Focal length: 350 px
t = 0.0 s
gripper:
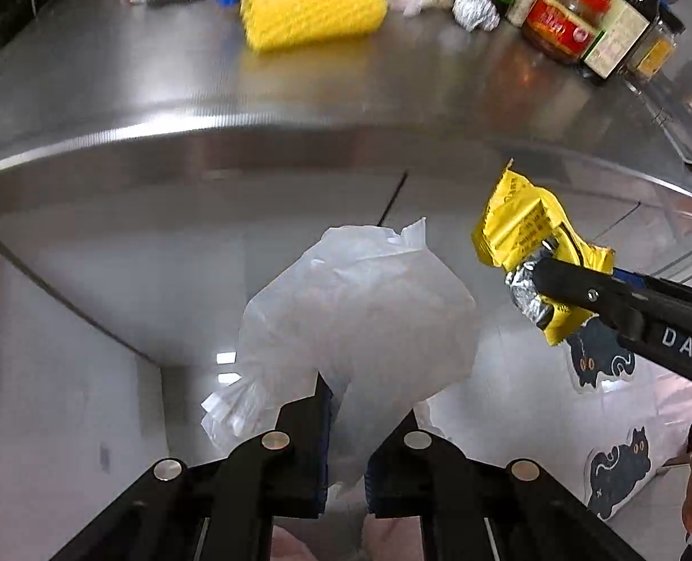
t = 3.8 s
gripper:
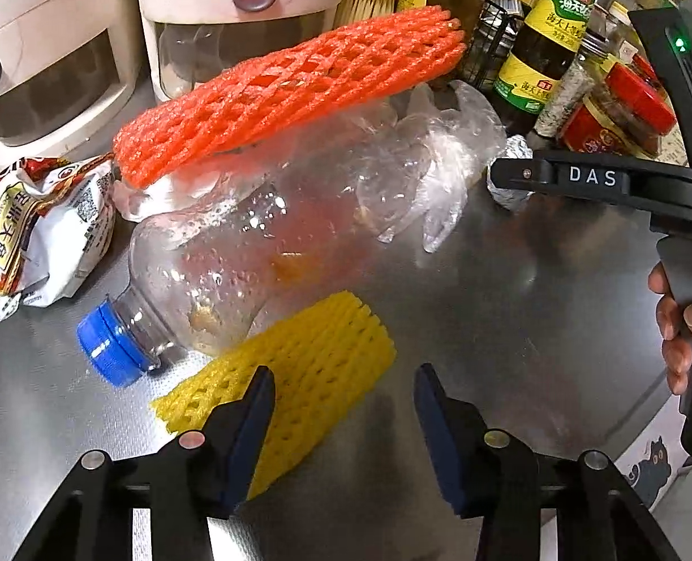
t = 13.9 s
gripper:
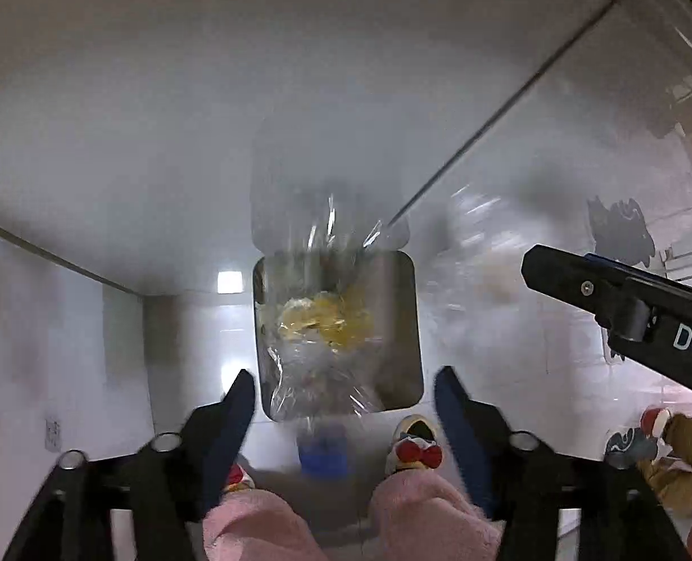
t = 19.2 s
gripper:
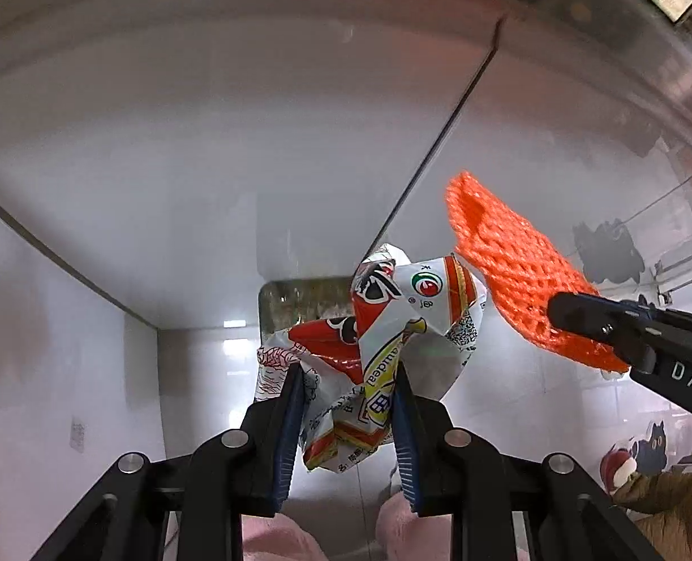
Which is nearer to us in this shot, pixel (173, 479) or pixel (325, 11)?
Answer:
pixel (173, 479)
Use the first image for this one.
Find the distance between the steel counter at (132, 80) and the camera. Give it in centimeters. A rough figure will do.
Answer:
15
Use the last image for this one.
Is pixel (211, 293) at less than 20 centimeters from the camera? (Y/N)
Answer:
N
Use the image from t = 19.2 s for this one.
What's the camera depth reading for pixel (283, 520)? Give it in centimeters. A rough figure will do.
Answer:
54
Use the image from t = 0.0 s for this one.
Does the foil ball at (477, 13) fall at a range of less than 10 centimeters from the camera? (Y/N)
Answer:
N
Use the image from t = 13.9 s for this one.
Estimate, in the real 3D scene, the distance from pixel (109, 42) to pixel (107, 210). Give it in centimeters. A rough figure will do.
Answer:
17
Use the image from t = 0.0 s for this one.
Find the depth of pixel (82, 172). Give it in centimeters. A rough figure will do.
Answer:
14
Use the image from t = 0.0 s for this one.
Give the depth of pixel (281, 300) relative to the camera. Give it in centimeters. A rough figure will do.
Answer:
12
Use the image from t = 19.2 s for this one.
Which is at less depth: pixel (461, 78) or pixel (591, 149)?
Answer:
pixel (461, 78)
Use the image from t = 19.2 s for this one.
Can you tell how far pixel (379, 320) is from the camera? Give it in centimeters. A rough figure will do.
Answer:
11
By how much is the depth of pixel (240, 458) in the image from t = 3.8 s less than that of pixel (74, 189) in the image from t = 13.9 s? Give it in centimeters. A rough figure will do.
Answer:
10
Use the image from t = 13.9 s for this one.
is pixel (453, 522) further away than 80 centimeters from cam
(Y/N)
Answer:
N
